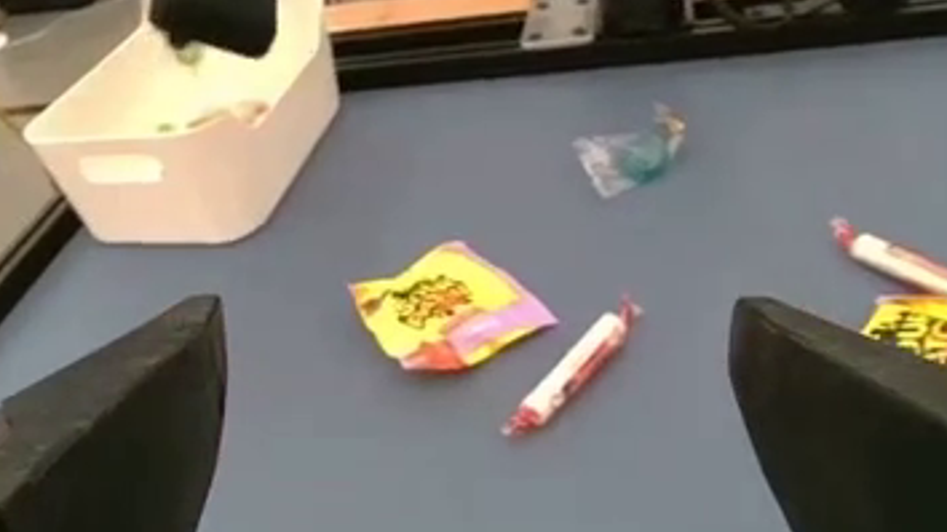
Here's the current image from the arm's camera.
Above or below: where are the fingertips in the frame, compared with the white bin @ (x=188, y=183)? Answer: below
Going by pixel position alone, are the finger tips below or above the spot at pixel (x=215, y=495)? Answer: above
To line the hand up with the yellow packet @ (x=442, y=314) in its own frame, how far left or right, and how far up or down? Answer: 0.3 inches to the right; 5.2 inches down
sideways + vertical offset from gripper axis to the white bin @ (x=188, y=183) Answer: 5.3 inches to the left; 4.0 inches down
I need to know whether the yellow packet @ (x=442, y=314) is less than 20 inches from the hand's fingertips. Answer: yes
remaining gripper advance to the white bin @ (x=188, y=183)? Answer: approximately 14.5 inches
